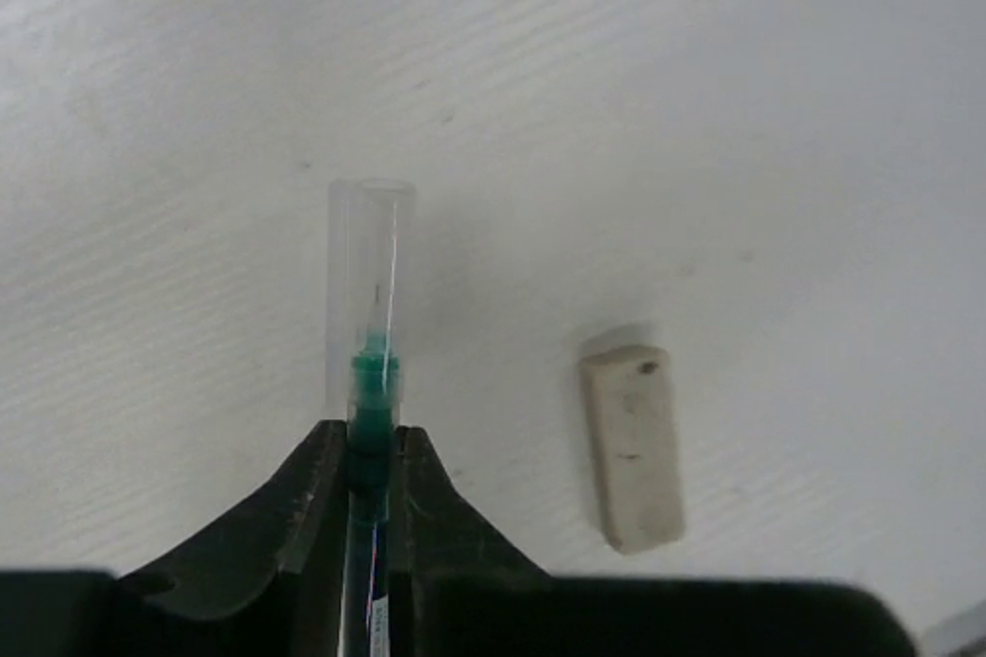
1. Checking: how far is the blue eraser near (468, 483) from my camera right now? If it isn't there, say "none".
none
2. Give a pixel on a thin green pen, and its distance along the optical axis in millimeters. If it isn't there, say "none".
(367, 538), 147 millimetres
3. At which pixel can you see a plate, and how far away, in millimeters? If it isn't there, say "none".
none
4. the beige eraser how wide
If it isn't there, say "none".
I'd put it at 21 millimetres.
